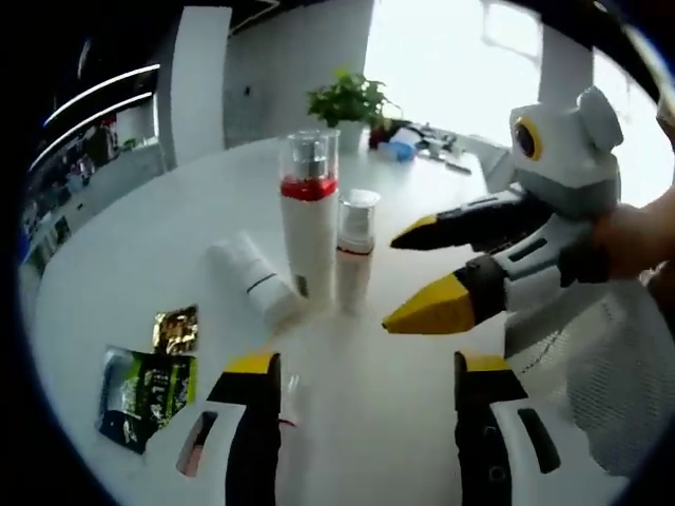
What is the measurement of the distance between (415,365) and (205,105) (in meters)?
2.89

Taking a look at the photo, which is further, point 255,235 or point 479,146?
point 479,146

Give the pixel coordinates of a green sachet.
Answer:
(148, 390)

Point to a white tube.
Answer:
(253, 279)

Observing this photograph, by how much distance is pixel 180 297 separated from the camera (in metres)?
0.20

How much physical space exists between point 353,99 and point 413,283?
773 mm

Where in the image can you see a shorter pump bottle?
(357, 248)

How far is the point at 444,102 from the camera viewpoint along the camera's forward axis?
1607mm

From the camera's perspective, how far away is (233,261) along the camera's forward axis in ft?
0.84

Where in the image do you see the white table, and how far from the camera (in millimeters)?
(380, 358), 188 millimeters

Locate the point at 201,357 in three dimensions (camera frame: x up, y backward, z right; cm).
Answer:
(-9.3, -15.8, -14.9)

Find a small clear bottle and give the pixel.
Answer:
(289, 395)

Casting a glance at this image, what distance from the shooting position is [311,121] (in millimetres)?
2170

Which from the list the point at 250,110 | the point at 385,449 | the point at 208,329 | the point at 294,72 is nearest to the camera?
the point at 385,449

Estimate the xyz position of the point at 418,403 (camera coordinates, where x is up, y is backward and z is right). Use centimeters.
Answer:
(-12.0, -15.5, 4.9)

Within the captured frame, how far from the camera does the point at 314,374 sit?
0.17m

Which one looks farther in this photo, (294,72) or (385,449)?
(294,72)

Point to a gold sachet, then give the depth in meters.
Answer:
(174, 329), 0.171 meters

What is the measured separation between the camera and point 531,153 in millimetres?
92

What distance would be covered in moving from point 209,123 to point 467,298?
9.602 feet

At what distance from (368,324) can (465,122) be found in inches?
86.70

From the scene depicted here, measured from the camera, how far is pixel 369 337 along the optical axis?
0.20 meters

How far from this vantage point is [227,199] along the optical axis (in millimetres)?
411
